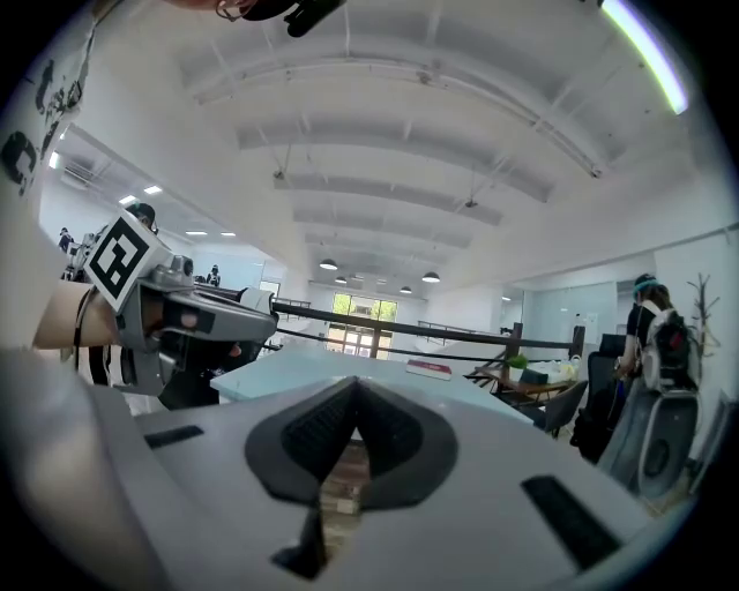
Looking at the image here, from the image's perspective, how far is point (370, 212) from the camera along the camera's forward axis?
4594 millimetres

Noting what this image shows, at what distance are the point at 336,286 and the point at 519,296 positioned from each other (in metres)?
6.370

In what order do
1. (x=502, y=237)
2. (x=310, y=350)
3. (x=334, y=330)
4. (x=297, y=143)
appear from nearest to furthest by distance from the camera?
(x=310, y=350) < (x=297, y=143) < (x=502, y=237) < (x=334, y=330)

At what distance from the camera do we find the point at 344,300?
6.427 m

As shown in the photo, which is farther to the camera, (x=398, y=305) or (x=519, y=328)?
(x=398, y=305)

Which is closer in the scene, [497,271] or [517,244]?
[517,244]

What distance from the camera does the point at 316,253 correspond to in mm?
6632

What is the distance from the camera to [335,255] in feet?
22.110

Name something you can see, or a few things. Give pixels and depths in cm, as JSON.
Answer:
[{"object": "table", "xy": [301, 371], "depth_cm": 77.2}, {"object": "red book", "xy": [430, 371], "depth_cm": 96.2}]

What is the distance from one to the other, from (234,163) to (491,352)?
626.1cm

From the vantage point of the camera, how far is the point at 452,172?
8.792 ft

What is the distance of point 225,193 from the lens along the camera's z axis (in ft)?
7.847

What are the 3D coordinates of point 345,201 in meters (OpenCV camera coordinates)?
(-0.428, -2.402, 4.195)

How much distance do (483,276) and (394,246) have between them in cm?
307.7

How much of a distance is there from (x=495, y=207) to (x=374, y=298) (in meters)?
4.794

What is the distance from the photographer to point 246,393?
0.453 metres

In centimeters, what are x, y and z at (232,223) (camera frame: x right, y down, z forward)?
(-256.0, -139.6, 283.6)

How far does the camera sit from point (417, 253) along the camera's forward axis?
20.449 ft
